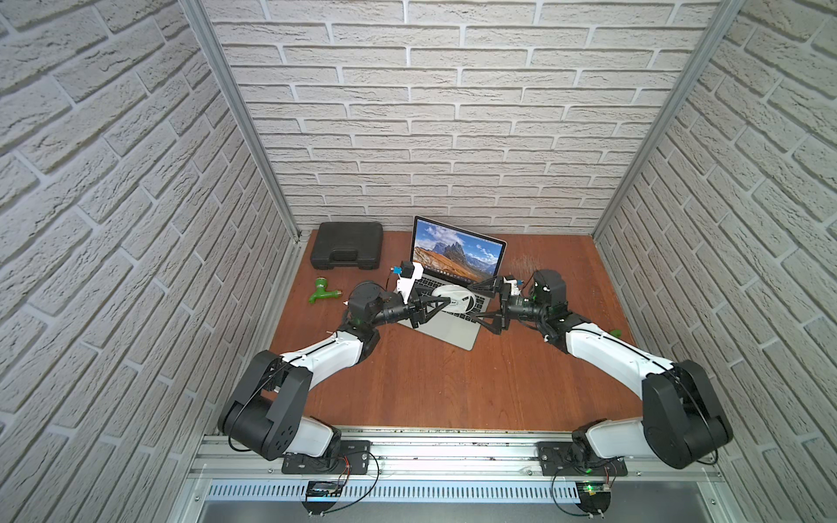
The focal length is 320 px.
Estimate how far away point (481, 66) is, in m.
0.809
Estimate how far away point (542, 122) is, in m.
0.928
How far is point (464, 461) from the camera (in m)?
0.770
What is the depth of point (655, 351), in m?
0.945
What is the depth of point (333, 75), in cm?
83.0
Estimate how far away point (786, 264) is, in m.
0.593
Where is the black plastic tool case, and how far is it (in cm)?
(336, 241), 113.1 cm
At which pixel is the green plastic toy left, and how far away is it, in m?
(321, 291), 1.035 m
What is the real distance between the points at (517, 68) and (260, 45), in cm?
64.8
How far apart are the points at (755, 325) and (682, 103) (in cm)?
59.1
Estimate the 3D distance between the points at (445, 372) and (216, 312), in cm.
62.4
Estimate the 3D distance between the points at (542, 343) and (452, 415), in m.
0.346
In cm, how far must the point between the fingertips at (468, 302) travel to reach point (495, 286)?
10.2
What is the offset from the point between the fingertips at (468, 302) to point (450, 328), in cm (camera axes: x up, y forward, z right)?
-9.8, 16.5, -3.6
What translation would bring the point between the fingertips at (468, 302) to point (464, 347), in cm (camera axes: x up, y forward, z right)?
-14.8, 13.0, 0.4
